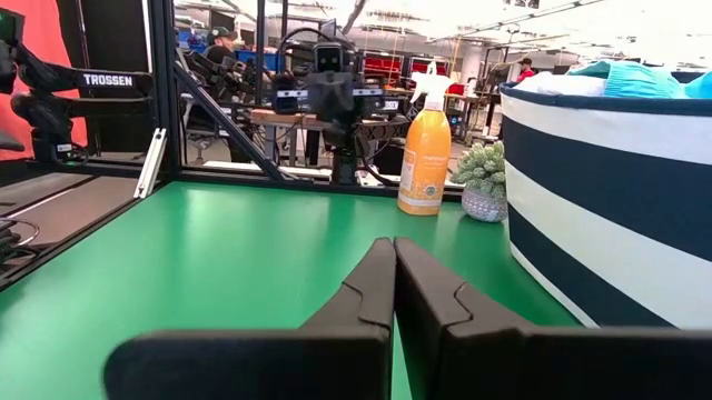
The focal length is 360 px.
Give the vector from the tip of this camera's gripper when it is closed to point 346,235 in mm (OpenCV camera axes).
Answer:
(-24, 37, 472)

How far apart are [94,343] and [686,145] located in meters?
0.48

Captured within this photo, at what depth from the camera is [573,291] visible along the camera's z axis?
15.76 inches

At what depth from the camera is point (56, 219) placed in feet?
1.74

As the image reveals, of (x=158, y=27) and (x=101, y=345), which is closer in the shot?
(x=101, y=345)

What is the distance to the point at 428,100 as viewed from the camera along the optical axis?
2.132 feet

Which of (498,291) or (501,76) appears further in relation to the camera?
(501,76)

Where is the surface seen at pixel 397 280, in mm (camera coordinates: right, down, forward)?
(11, 20, 89)

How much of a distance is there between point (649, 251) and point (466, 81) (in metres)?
5.53

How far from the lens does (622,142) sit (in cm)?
27.1

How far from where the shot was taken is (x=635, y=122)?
0.26 meters

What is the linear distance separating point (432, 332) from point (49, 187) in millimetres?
822

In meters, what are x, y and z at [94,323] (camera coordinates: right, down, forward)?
(-0.246, 0.117, 0.337)

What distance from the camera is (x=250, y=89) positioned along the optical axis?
7.771ft

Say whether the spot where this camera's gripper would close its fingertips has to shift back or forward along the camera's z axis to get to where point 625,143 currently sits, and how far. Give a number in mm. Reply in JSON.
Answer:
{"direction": "forward", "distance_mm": 159}

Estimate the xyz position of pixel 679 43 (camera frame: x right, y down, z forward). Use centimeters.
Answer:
(389.0, -187.7, 430.4)

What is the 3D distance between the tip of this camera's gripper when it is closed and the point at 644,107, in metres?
0.25

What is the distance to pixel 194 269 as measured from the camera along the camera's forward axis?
1.450 feet

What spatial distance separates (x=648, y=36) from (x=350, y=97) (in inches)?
223.61

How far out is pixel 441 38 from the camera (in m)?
5.10

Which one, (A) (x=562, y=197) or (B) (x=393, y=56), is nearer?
(A) (x=562, y=197)

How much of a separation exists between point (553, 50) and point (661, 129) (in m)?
5.88

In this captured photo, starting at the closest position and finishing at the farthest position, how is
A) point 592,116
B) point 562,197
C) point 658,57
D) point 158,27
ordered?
point 592,116, point 562,197, point 158,27, point 658,57

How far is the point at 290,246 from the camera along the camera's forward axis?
0.53 metres

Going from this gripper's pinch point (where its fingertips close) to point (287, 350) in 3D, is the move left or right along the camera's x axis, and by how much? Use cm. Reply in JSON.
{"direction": "left", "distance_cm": 1.7}

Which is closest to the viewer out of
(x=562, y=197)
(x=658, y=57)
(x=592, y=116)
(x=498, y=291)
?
(x=592, y=116)

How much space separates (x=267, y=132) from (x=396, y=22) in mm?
3660
